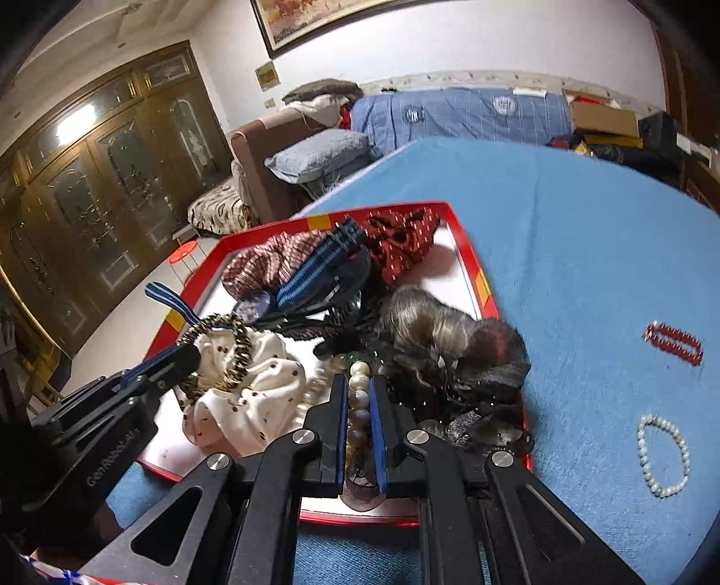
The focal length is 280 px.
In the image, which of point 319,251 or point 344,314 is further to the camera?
point 319,251

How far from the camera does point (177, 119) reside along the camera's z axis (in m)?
2.24

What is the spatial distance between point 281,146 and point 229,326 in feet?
5.75

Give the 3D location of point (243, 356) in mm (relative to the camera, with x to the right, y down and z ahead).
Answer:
(-64, 27, 149)

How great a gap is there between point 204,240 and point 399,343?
10.207ft

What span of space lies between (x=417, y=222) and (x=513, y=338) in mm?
133

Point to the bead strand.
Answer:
(358, 391)

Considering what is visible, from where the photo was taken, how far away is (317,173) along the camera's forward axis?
140.5 cm

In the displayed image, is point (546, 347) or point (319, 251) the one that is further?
point (319, 251)

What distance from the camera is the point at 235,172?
156.9 centimetres

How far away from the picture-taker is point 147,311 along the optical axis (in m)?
2.01

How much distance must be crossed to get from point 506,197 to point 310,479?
35.0 cm

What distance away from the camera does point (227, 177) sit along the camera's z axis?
10.240 ft

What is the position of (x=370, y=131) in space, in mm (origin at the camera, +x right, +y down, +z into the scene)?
(108, -1205, 1576)

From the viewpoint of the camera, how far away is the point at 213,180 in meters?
3.01

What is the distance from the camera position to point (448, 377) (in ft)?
0.36

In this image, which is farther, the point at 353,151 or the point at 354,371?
the point at 353,151

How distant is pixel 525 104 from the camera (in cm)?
93.6
